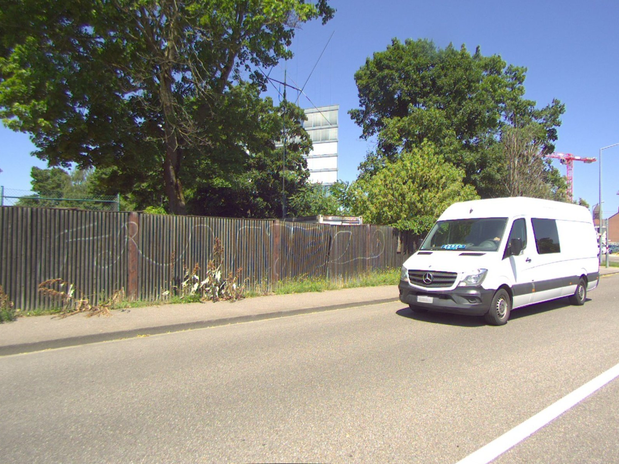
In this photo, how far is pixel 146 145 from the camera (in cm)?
1622

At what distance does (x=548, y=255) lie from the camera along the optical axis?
9.05 m

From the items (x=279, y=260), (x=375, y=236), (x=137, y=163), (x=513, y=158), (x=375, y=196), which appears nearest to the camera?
(x=279, y=260)

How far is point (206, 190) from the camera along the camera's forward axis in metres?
34.5

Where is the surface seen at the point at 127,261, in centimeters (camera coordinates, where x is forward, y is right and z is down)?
(855, -420, 65)

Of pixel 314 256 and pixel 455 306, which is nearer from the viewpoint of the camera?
pixel 455 306

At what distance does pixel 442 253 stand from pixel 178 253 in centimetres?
620

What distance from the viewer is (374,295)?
10279mm

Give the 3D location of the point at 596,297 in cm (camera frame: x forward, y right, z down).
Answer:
(1097, 791, 176)

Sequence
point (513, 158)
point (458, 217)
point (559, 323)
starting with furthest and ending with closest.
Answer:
point (513, 158), point (458, 217), point (559, 323)

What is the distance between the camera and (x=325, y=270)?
1245cm

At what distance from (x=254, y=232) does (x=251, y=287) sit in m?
1.48

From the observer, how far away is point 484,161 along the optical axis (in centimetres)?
2419

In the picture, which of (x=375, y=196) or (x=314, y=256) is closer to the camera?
(x=314, y=256)

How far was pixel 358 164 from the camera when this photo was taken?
2408 centimetres

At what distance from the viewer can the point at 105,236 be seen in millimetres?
8249

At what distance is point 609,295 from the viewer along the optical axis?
1150cm

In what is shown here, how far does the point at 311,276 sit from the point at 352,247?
210cm

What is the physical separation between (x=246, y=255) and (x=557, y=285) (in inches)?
306

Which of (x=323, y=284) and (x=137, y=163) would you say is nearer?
(x=323, y=284)

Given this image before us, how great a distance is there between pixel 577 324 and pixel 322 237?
6.78 m

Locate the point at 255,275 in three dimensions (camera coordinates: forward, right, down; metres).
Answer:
(10.74, -1.54, 1.19)

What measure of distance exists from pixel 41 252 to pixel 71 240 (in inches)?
22.9
